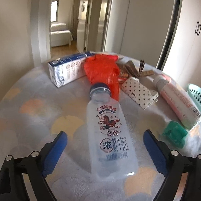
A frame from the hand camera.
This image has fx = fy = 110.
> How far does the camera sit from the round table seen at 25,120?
Roughly 6.2 inches.
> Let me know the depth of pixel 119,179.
Roughly 4.3 inches.
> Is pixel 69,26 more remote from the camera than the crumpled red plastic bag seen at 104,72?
Yes.
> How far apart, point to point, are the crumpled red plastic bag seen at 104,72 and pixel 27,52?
Roughly 36.8 inches.
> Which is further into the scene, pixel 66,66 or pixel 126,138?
Pixel 66,66.
